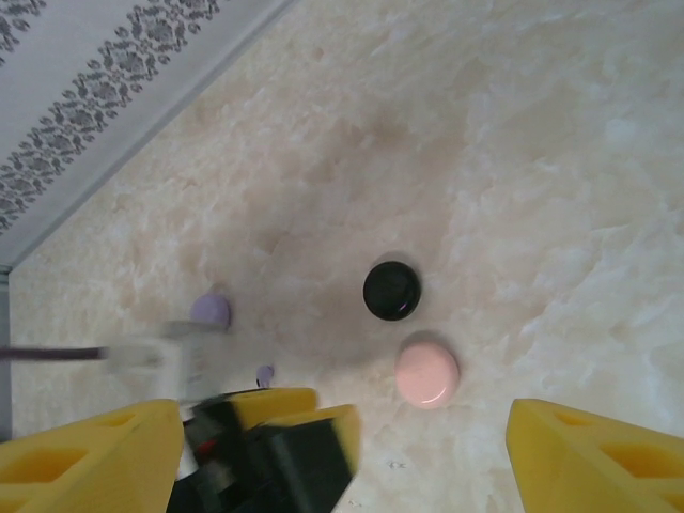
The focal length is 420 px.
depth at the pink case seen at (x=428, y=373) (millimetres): 311
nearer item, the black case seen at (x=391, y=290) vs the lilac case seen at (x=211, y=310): black case
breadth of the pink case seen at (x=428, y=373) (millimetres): 48
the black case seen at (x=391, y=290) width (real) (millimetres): 49
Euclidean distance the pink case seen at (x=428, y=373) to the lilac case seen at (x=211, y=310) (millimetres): 247
